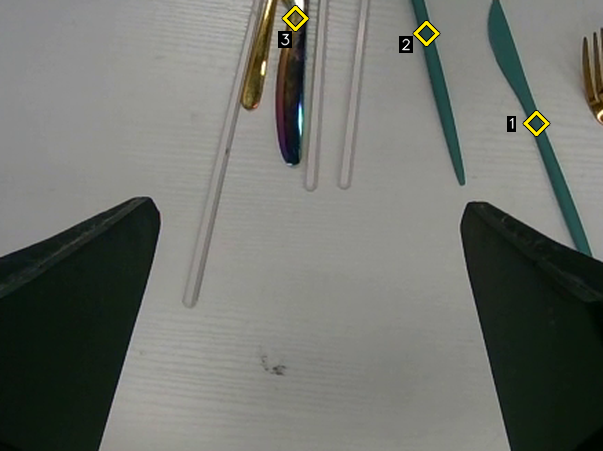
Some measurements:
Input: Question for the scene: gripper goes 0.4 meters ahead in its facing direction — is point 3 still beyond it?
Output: Nope.
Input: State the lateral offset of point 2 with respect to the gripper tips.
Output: Right: 0.06 meters.
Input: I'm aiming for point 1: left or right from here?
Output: Right.
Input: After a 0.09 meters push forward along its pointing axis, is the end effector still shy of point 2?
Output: Yep.
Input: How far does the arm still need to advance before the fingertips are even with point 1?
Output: 0.14 meters.
